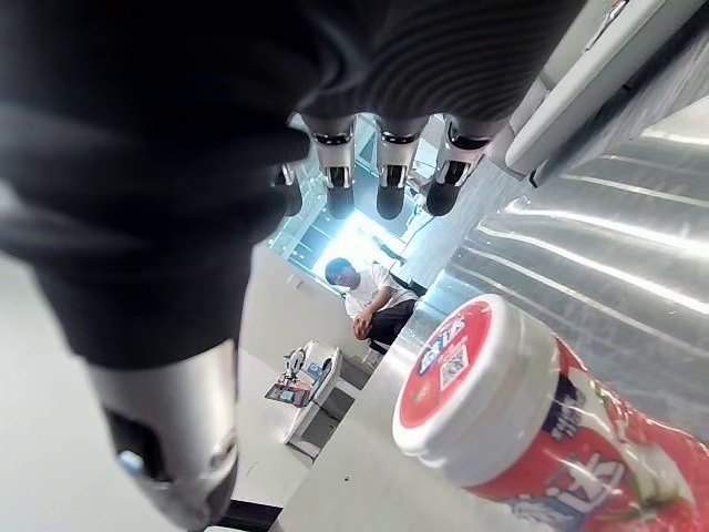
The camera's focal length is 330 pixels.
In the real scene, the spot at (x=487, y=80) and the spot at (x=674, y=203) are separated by 27.4 cm, point to point.
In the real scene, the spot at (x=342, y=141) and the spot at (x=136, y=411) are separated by 12.3 cm, point to point.
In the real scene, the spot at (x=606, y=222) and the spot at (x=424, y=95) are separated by 30.8 cm, point to point.
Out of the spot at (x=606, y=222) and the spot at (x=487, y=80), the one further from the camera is the spot at (x=606, y=222).
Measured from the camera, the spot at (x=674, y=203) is 24.8 cm away.
